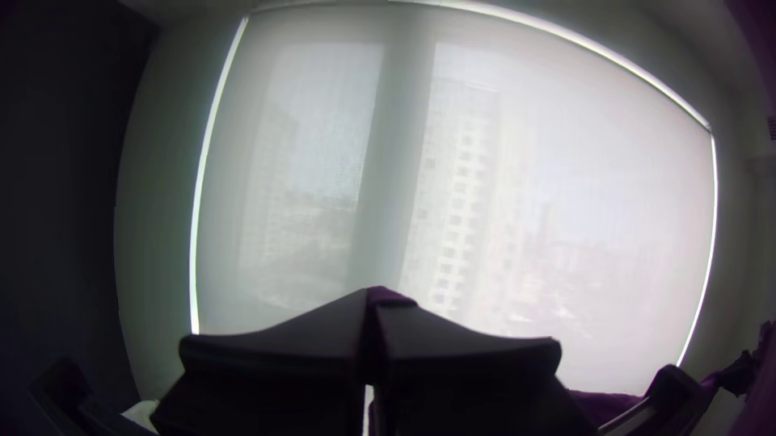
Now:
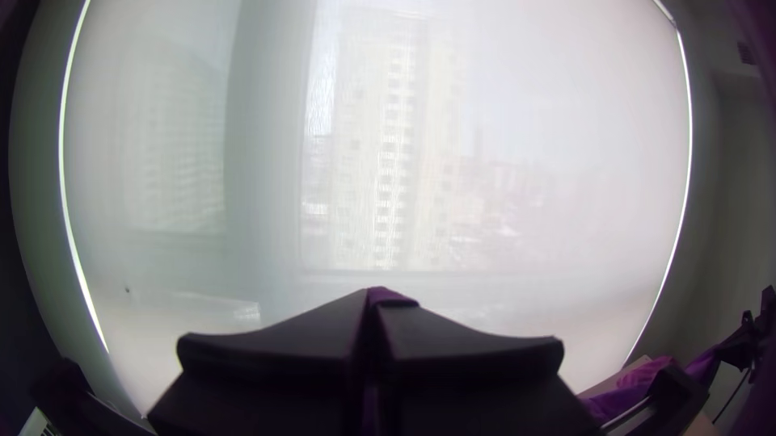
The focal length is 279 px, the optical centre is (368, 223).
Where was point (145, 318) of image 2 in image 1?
hidden
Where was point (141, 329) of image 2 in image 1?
hidden
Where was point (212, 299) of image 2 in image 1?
hidden
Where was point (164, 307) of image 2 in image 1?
hidden
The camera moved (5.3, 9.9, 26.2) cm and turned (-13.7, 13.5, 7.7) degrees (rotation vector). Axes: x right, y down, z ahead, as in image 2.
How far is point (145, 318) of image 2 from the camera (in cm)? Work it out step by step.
Match in image 1: hidden, so can't triangulate
Depth by eye ≈ 45.5 cm
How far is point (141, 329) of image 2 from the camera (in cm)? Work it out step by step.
Match in image 1: hidden, so can't triangulate
Depth by eye ≈ 46.1 cm
